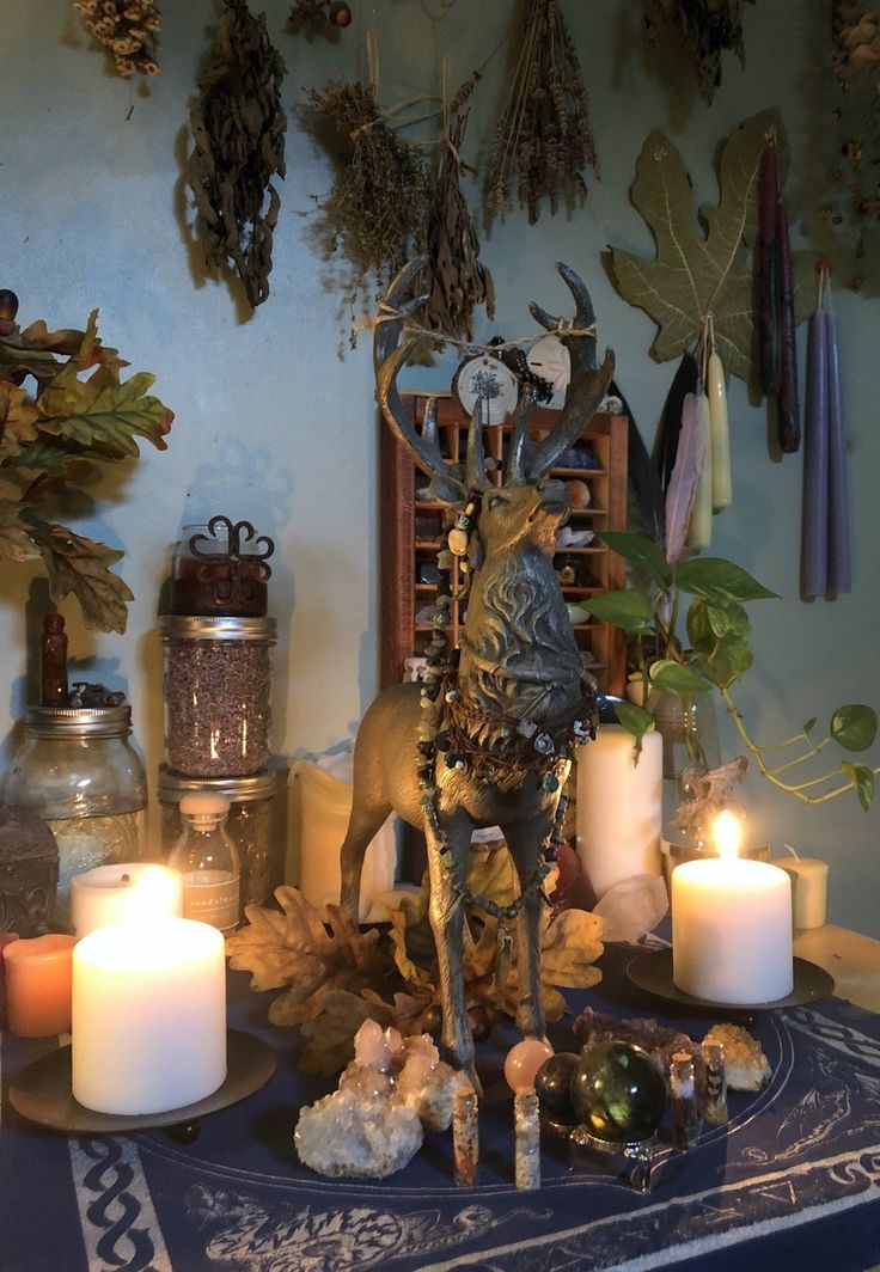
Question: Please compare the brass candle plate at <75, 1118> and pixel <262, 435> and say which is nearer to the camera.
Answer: the brass candle plate at <75, 1118>

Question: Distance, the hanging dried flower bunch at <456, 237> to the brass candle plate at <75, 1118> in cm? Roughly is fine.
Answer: 67cm

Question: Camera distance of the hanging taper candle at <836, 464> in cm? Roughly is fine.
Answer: 122cm

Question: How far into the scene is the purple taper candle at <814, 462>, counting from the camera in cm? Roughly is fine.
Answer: 122cm

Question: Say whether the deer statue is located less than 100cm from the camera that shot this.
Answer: yes

